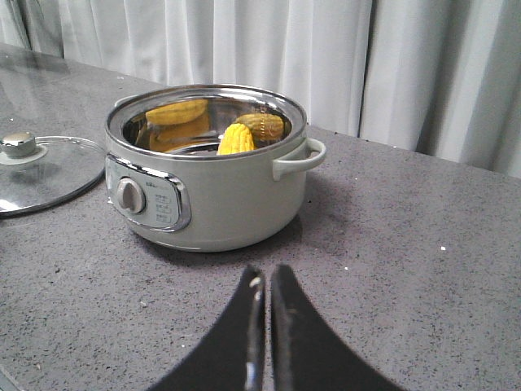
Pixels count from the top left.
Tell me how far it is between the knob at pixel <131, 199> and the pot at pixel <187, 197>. Roughly 67 mm
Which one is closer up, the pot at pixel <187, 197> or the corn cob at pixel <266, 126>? The pot
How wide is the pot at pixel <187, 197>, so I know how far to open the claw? Roughly 227 mm
